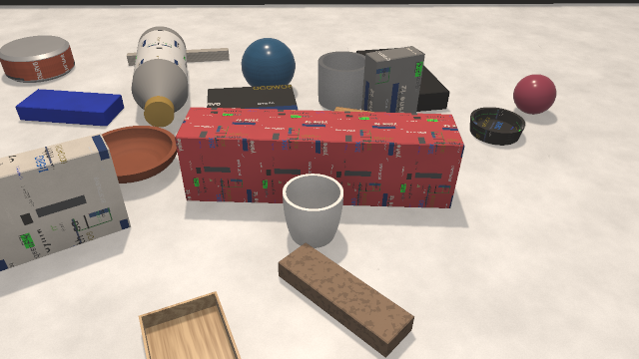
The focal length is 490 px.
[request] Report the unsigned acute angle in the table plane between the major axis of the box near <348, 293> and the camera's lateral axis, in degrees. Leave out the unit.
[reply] 43
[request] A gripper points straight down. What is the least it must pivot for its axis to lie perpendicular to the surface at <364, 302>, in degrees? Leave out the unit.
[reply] 0
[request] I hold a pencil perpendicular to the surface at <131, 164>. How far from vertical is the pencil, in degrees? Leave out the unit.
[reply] 0
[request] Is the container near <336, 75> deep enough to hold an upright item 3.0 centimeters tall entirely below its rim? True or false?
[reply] True.
